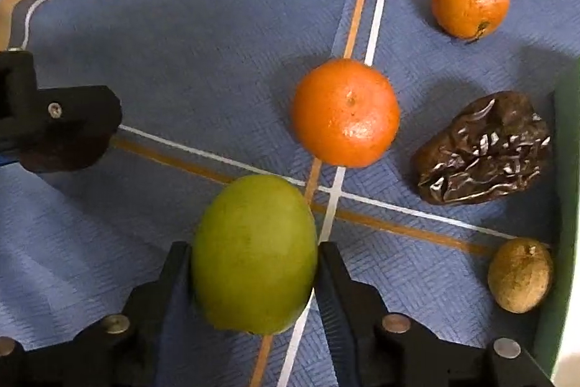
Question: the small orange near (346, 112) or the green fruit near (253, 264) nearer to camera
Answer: In this photo, of the small orange near (346, 112) and the green fruit near (253, 264), the one closer to the camera is the green fruit.

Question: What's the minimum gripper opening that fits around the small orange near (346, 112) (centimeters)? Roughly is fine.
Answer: The small orange near (346, 112) is approximately 4 centimeters in width.

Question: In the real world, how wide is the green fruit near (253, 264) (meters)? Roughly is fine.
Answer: Width-wise, the green fruit near (253, 264) comes in at 0.04 meters.

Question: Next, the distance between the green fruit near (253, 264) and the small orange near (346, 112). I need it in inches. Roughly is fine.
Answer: Measured in 3D, the distance from the green fruit near (253, 264) to the small orange near (346, 112) is 2 inches.

